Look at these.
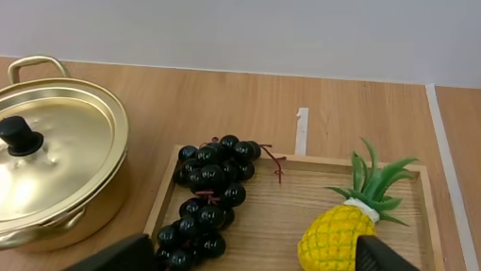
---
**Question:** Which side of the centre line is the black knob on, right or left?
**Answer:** left

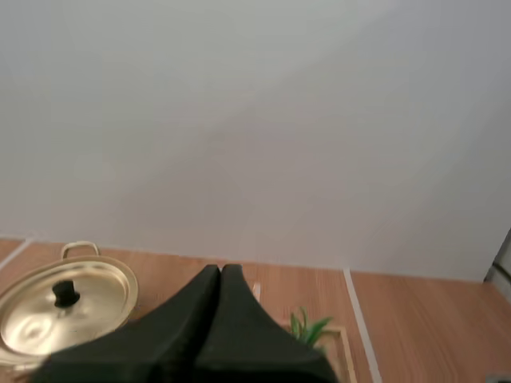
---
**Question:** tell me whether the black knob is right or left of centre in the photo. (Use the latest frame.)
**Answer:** left

